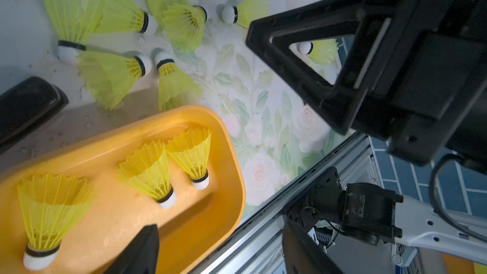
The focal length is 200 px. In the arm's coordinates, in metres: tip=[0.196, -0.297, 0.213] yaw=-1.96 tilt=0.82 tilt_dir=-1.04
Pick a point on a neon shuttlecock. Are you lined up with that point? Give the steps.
Neon shuttlecock: at (54, 198)
Going straight down, the gripper lands at: (144, 181)
Gap right in the picture ≈ -0.082 m
Gap up in the picture ≈ -0.010 m
Picture right, in the arm's axes = (cos(yaw), sin(yaw)) = (cos(-1.96), sin(-1.96)) = (-0.379, -0.925)
Picture up, in the arm's axes = (-sin(yaw), cos(yaw)) = (0.925, -0.379)
Move = gap right × picture right + gap up × picture up = -0.082 × (-0.379, -0.925) + (-0.010) × (0.925, -0.379) = (0.022, 0.080) m
Goal = tip + move = (0.196, -0.297) + (0.022, 0.080) = (0.218, -0.217) m
Distance to move = √(0.022² + 0.080²) = 0.083 m
Lined up (within 0.02 m)? 0.083 ≥ 0.02, so no
